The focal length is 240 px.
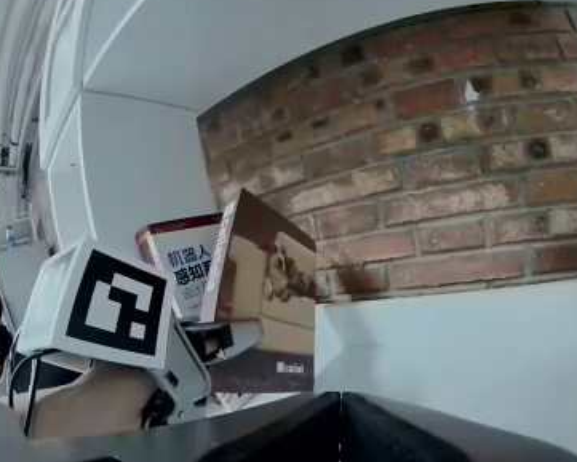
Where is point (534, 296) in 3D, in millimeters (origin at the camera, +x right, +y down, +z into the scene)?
(345, 79, 225)

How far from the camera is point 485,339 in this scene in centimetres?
26.2

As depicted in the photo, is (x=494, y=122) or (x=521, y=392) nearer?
(x=521, y=392)

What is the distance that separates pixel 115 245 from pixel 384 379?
415mm

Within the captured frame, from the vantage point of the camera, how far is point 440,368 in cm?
24.8

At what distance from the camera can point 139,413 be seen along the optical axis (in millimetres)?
118

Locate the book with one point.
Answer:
[267, 298]

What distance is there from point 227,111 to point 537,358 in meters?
0.737

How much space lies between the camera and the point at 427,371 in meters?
0.253

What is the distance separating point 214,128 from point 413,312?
0.583 metres

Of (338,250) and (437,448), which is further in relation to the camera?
(338,250)

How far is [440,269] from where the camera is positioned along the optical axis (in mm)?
357

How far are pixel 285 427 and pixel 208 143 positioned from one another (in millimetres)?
635

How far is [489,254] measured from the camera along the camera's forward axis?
0.310 meters

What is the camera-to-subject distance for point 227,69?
386 mm

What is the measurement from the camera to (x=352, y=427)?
78 mm

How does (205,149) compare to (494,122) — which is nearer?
(494,122)

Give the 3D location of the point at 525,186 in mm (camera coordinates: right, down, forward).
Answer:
(359, -90, 272)
